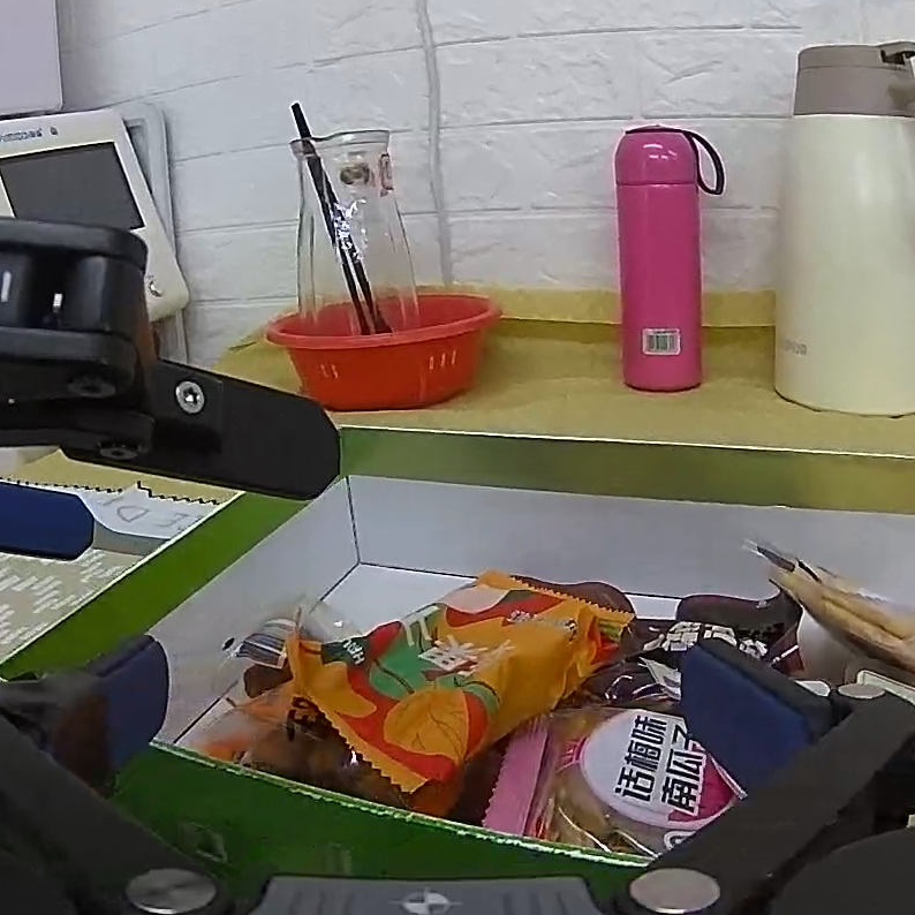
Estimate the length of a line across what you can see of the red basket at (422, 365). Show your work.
Actual size ~ 14.4 cm
Edge pixels: (294, 365), (482, 344)
Size in pixels = sqrt((482 - 294)**2 + (365 - 344)**2) = 189 px
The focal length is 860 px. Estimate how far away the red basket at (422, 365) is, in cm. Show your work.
Distance from the camera = focal length * actual size / size in pixels = 860 * 14.4 / 189 = 65.5 cm
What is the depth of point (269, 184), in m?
0.803
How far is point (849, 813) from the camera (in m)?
0.067
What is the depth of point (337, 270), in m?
0.665
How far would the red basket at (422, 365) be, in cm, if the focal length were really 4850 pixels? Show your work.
Distance from the camera = focal length * actual size / size in pixels = 4850 * 14.4 / 189 = 369.5 cm
